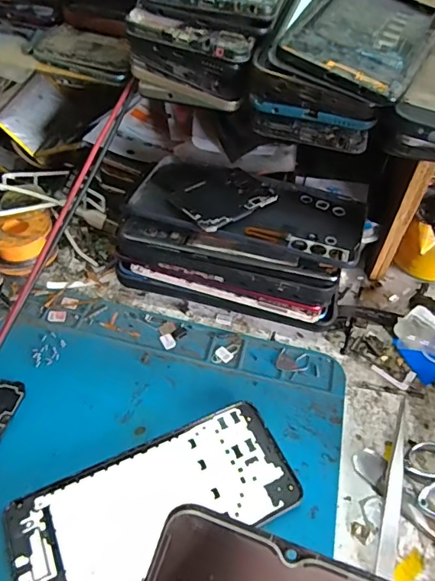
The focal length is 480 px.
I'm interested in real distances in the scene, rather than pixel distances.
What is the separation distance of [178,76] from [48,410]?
0.233 m

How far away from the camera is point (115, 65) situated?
1.075 feet

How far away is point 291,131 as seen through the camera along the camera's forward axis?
28.8 centimetres

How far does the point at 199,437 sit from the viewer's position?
311 millimetres

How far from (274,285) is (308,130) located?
0.105 meters

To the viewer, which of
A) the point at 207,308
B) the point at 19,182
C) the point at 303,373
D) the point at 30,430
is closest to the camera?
the point at 30,430

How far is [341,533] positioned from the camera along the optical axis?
11.23 inches

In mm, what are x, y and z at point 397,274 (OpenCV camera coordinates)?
(161, -14, 421)

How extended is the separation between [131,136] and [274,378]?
0.250 m

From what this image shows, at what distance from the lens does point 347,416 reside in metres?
0.334

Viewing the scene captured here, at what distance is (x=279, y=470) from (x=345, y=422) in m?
0.062

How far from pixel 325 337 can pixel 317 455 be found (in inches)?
3.80

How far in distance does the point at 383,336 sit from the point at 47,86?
0.398 meters

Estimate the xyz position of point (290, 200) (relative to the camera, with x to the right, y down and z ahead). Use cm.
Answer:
(5.4, -6.7, 35.3)

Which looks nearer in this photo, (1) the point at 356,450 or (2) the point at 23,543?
(2) the point at 23,543

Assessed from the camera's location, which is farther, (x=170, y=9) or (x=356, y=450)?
(x=356, y=450)

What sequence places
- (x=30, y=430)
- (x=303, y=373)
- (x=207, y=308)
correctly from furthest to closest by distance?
(x=207, y=308), (x=303, y=373), (x=30, y=430)

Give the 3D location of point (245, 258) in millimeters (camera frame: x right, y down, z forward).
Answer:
(19, -22, 325)

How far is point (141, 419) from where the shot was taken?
323mm

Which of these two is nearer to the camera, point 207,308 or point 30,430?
point 30,430

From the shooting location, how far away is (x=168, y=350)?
358 mm

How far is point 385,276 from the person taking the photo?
41.9 centimetres

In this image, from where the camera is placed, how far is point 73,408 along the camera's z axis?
12.87 inches
